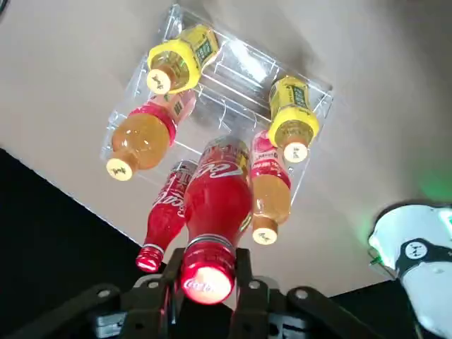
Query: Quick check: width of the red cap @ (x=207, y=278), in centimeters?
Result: 2.4 centimeters
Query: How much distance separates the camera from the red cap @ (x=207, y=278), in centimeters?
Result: 12.3 centimeters
